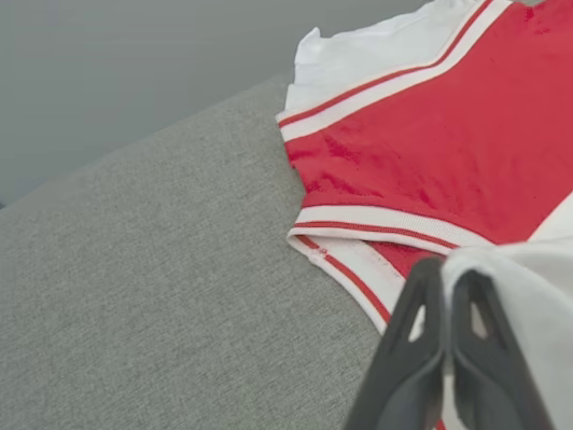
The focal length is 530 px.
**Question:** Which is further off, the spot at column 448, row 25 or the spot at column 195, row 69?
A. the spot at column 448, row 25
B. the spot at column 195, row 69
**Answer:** B. the spot at column 195, row 69

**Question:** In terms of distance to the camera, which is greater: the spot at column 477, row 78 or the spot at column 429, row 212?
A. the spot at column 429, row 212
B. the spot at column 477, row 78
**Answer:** B. the spot at column 477, row 78

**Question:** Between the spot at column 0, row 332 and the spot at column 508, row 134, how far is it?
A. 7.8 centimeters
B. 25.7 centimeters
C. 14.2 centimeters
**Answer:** B. 25.7 centimeters

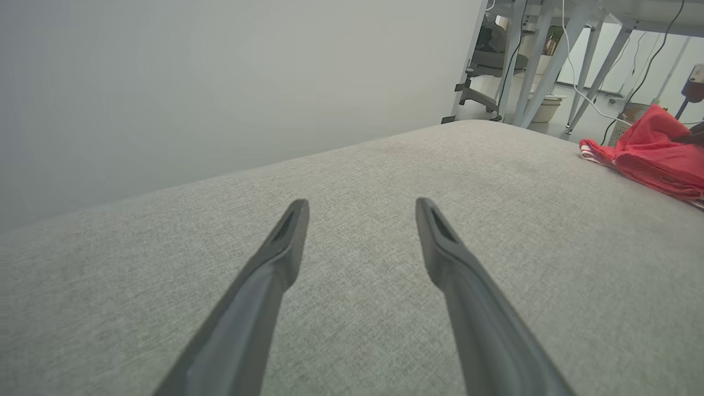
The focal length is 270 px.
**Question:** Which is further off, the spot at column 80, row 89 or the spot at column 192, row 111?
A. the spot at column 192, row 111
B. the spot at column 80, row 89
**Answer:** A. the spot at column 192, row 111

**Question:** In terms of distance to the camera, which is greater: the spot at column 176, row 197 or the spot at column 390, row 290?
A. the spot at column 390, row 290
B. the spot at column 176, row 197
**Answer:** B. the spot at column 176, row 197

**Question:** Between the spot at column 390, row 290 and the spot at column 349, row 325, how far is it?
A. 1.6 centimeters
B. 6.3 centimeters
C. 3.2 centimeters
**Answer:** C. 3.2 centimeters

